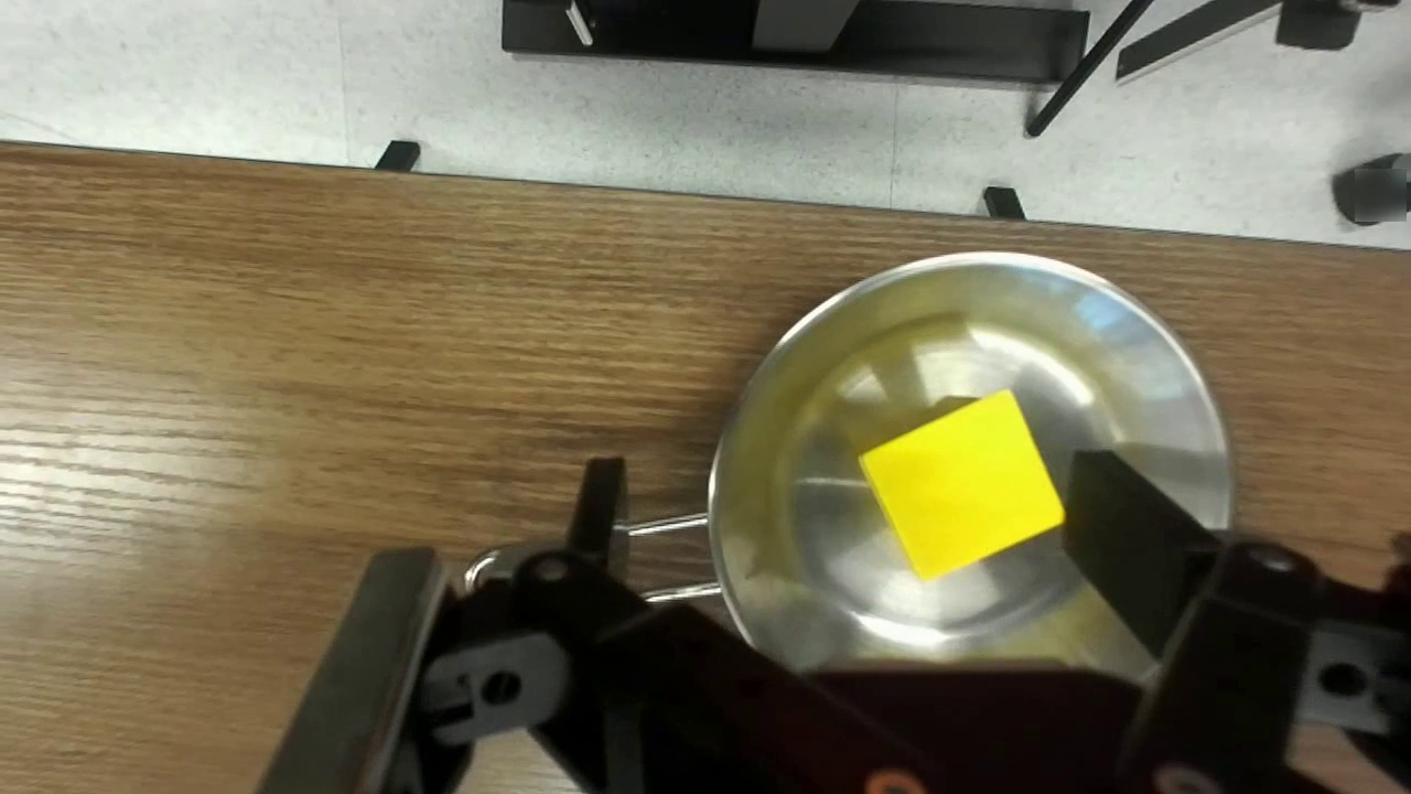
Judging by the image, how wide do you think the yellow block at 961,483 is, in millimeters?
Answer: 42
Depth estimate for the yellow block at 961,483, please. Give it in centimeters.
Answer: 21.1
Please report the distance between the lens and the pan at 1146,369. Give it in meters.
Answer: 0.220
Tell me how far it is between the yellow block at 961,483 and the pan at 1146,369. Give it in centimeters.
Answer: 6.2
